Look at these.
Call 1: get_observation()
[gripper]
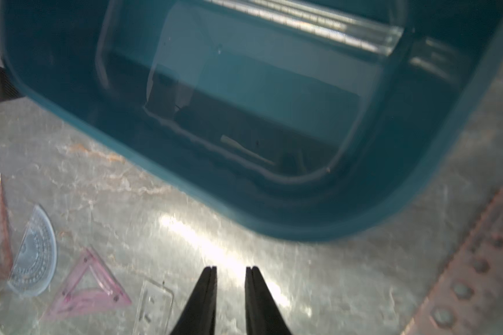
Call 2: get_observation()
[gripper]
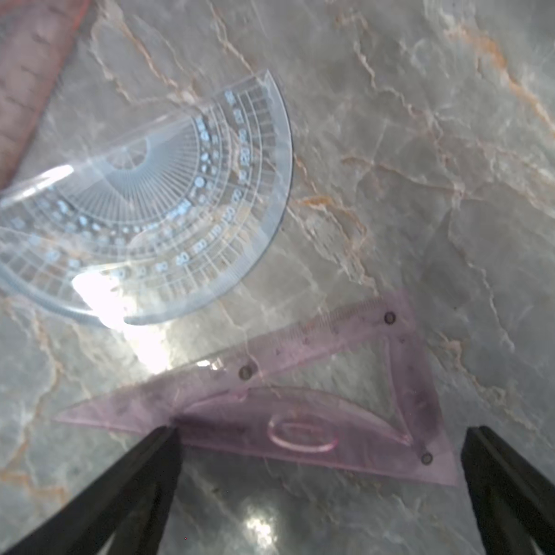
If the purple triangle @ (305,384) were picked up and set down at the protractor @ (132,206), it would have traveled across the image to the left.
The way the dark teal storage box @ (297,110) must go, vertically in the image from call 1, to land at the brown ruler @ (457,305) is down.
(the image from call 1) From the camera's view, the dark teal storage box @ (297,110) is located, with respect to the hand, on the right.
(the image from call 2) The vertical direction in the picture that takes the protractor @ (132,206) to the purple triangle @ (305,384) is down.
